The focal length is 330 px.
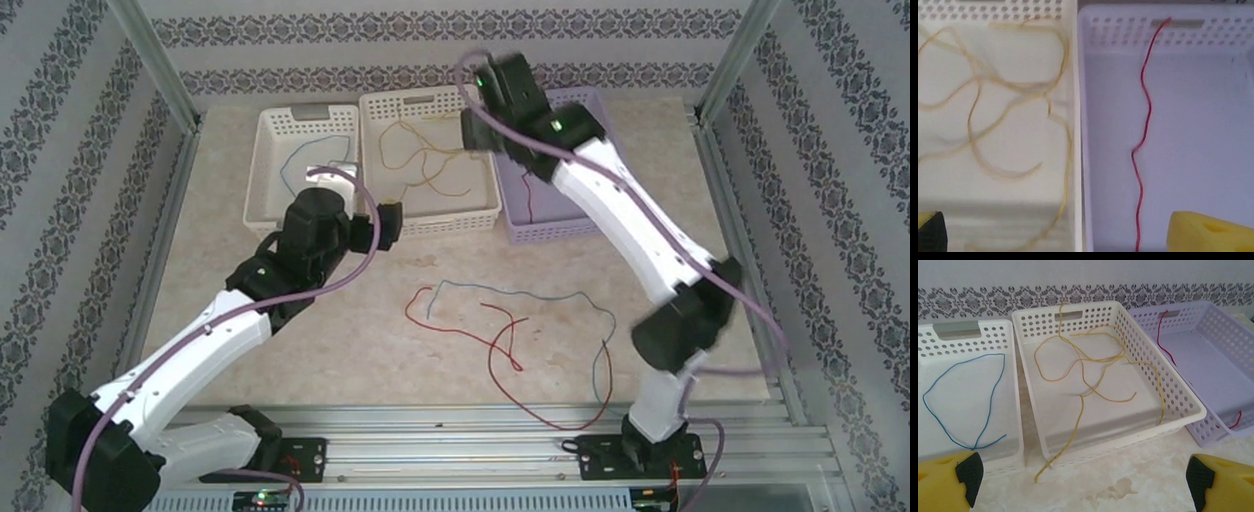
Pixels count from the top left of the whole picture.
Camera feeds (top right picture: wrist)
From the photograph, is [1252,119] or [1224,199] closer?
[1224,199]

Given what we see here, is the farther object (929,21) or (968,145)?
(929,21)

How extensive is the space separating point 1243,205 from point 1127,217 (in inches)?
5.41

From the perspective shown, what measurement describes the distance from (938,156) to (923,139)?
30 millimetres

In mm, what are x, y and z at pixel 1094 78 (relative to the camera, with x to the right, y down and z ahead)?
(11, -64, 443)

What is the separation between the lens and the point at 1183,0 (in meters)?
0.474

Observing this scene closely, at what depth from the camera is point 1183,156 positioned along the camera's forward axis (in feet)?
1.372

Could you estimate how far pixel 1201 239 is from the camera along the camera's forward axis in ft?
0.259

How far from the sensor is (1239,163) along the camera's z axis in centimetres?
42.2

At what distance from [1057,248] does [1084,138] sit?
13.1cm

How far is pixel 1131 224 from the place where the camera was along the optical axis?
0.384 metres

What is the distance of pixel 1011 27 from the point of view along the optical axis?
0.459 meters

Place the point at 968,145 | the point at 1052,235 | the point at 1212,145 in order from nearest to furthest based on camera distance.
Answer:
the point at 1052,235 → the point at 968,145 → the point at 1212,145

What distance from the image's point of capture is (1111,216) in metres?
0.384

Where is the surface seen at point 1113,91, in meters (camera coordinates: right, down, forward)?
(0.035, -0.046, 0.439)

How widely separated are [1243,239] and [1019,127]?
0.354m

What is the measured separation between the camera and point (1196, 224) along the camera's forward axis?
0.085 metres

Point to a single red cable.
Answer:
(1141, 189)
